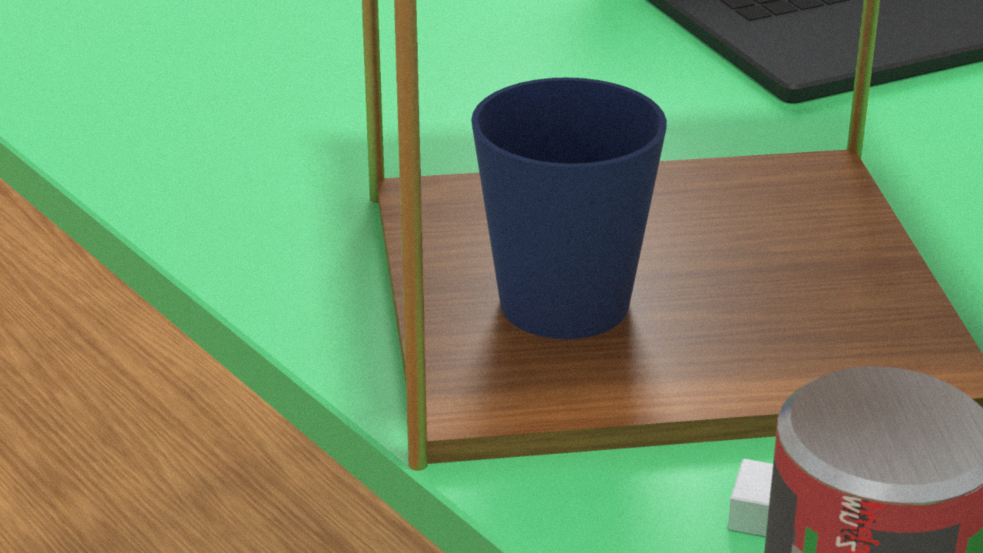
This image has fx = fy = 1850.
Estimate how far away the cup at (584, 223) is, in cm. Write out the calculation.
Actual size ≈ 11.7 cm
Opposite edges: (562, 77), (602, 332)
Apparent size = √((602 − 562)² + (332 − 77)²) = 258 px
Distance = focal length × actual size ÷ apparent size = 1850 × 11.7 ÷ 258 = 83.9 cm
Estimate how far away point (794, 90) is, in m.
1.051
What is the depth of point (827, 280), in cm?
87.3
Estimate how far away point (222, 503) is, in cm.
196.2
